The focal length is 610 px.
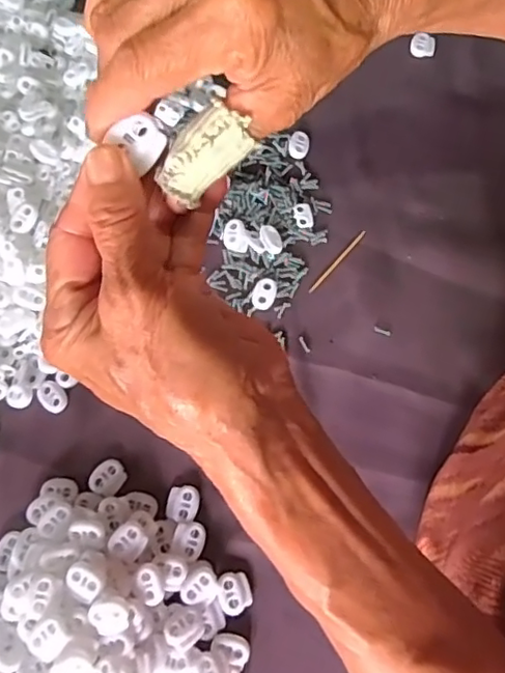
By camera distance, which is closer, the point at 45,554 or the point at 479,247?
the point at 45,554

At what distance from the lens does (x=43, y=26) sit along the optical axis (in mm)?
454

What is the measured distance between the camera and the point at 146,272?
0.201 meters

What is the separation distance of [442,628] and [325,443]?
87 mm

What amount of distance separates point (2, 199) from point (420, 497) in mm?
335

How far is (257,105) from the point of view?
0.201 meters

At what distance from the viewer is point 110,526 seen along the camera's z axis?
1.256ft

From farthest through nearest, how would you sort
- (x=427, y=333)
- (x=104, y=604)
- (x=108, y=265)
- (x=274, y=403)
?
(x=427, y=333) → (x=104, y=604) → (x=274, y=403) → (x=108, y=265)

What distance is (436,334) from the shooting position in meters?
0.420

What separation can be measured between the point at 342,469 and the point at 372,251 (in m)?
0.226

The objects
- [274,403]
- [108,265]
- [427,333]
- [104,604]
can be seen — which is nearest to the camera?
[108,265]

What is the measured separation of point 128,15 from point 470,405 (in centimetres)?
32.6

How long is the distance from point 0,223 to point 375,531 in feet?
0.996

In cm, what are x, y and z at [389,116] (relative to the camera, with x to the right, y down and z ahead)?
(10.9, -17.6, 46.1)

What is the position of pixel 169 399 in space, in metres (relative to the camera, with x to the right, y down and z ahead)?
(-0.027, 0.019, 0.202)

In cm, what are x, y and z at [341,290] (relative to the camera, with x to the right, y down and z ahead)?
(6.4, -3.4, 42.8)

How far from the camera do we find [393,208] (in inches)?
17.45

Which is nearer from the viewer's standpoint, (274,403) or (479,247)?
(274,403)

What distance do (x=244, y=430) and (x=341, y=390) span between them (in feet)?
0.705

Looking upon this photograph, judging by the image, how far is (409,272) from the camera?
430mm

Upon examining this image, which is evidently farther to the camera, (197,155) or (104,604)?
(104,604)

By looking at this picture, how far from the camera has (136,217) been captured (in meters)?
0.204

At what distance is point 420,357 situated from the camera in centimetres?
41.6
